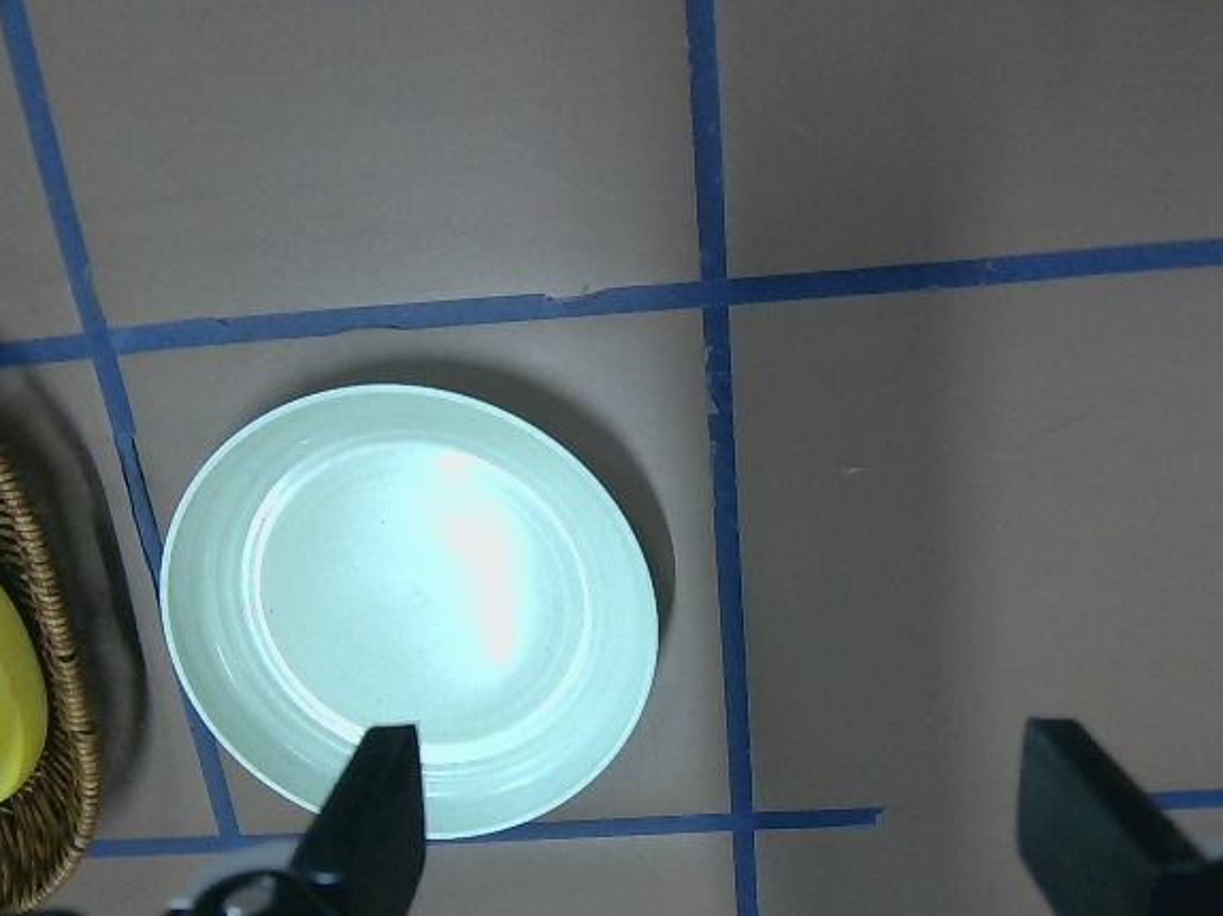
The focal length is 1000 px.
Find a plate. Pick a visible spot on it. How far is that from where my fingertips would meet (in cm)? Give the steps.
Where the fingertips would meet: pixel (718, 746), depth ≈ 15.9 cm
Plate: pixel (390, 554), depth ≈ 40.2 cm
Forward = object depth - fingertip depth = 40.2 - 15.9 = 24.3 cm
Right of the fingertips ≈ -11.5 cm
Down from the fingertips ≈ -1.8 cm
Distance = √(forward² + right² + down²) = √(24.3² + (-11.5)² + (-1.8)²) = 26.9 cm
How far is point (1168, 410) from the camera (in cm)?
37.6
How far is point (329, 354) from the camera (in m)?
0.381
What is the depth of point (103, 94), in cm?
35.3
